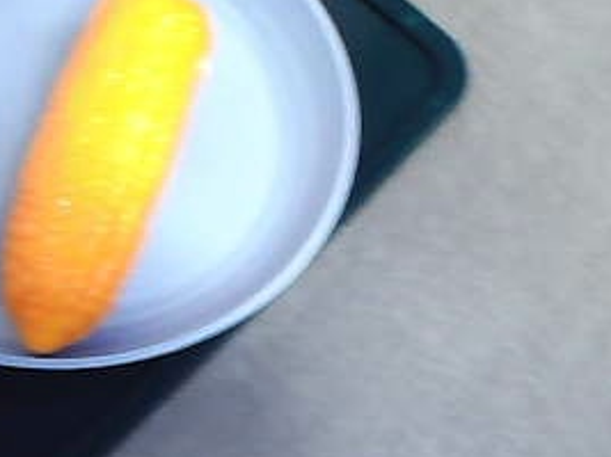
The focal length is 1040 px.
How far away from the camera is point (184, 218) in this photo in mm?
403

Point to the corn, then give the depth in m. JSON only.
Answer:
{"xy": [106, 161], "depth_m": 0.369}

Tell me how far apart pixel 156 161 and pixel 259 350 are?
0.077 m

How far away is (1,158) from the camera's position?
404 mm

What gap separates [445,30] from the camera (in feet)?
1.515

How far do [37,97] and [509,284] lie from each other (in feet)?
0.640

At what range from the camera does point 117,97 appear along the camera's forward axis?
0.379 meters

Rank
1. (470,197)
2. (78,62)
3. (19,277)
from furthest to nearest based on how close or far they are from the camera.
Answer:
(470,197) > (78,62) > (19,277)

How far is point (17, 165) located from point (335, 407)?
0.146 meters

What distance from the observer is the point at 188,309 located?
0.383m

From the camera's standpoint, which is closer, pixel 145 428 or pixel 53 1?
pixel 145 428

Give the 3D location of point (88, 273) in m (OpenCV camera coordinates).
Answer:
(-0.071, 0.015, 0.361)

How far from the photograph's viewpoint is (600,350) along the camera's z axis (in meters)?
0.405

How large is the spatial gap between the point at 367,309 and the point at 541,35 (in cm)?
16.2

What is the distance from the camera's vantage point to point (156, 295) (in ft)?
1.270

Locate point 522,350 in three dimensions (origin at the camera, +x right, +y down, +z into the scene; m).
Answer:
(0.085, 0.048, 0.400)

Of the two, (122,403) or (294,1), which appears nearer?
(122,403)

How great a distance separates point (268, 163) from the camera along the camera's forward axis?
418 mm
